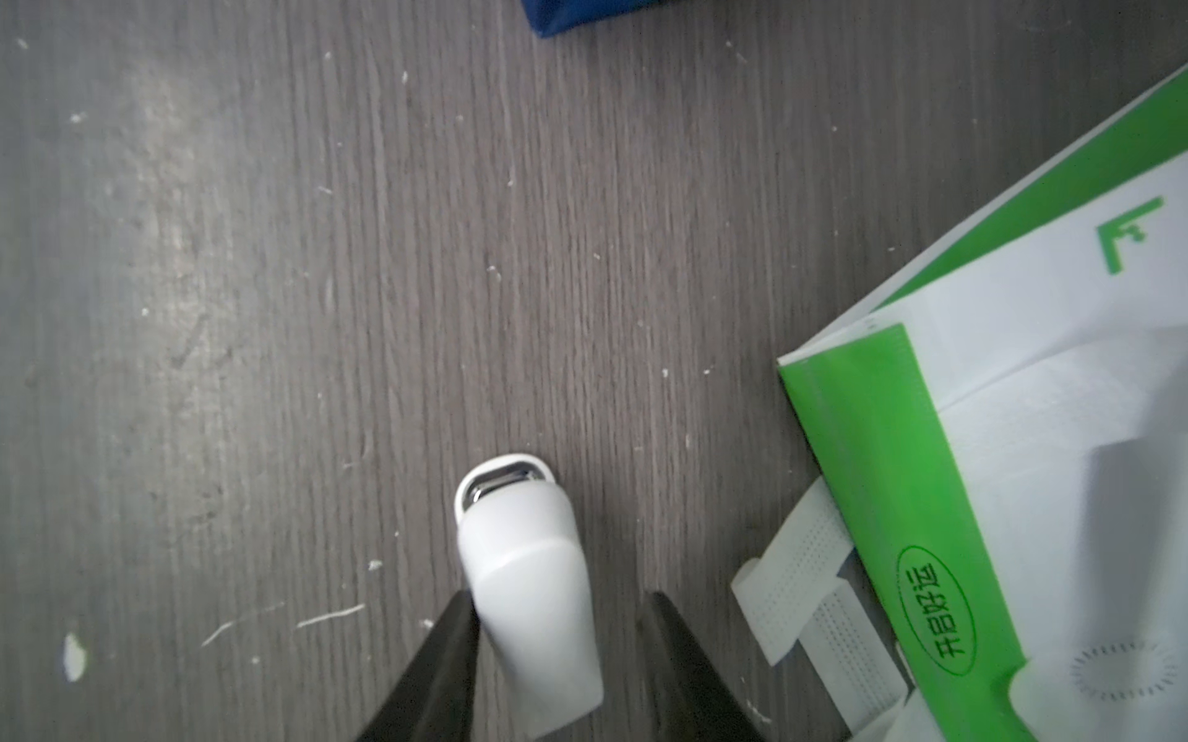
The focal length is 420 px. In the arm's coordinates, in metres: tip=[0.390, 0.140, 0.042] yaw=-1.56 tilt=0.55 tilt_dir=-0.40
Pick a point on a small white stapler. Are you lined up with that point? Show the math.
Small white stapler: pixel (528, 579)
Going straight down, the gripper lands at: (575, 611)
Offset right in the picture ≈ -0.013 m
Offset up in the picture ≈ 0.014 m
Picture right, in the arm's axes = (cos(yaw), sin(yaw)) = (cos(-1.56), sin(-1.56)) = (0.011, -1.000)
Picture up, in the arm's axes = (-sin(yaw), cos(yaw)) = (1.000, 0.011)
Move = offset right * picture right + offset up * picture up = -0.013 * (0.011, -1.000) + 0.014 * (1.000, 0.011) = (0.014, 0.013) m
Goal = tip + move = (0.390, 0.140) + (0.014, 0.013) = (0.404, 0.153) m
Distance to move = sqrt(0.014^2 + 0.013^2) = 0.019 m
Lined up (within 0.02 m)? 0.019 < 0.02, so yes
